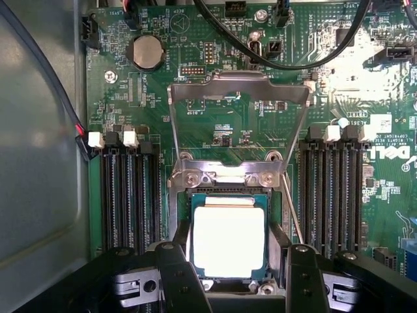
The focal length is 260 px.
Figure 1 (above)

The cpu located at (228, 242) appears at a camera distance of 6 in.
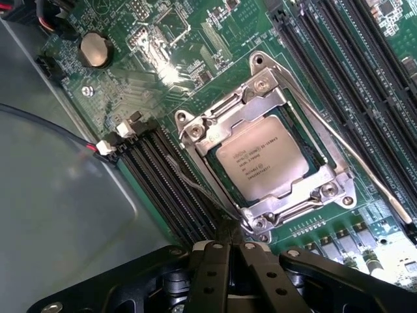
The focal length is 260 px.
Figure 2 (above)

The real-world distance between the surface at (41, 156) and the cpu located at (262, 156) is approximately 5 in.
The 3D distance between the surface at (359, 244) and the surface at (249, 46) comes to 5 in.
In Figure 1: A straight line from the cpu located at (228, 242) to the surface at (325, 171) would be 3 in long.
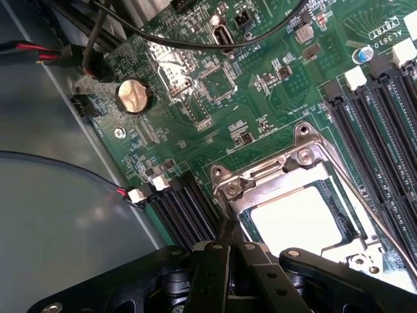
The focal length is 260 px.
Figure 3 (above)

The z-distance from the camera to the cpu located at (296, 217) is 6 in.
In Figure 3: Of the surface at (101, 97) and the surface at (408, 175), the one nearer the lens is the surface at (408, 175).
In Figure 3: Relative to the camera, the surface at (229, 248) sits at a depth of 4 in.
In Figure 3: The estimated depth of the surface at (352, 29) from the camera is 5 in.
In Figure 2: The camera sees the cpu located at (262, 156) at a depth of 6 in.
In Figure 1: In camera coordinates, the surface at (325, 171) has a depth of 6 in.
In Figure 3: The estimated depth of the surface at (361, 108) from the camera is 5 in.
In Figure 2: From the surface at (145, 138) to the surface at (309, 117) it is 4 in.
